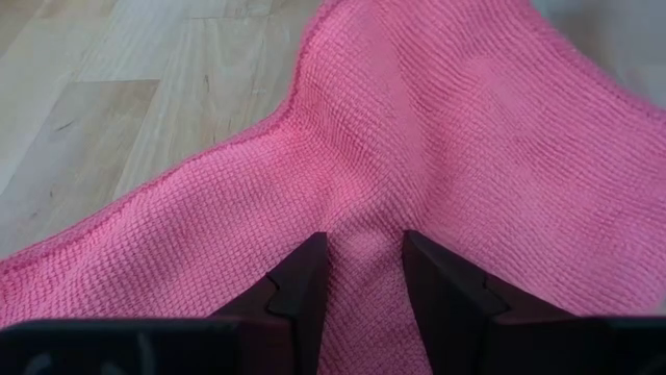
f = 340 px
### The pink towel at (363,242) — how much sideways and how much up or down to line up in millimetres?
left 1 and up 4

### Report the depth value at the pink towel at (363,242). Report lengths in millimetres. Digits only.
105

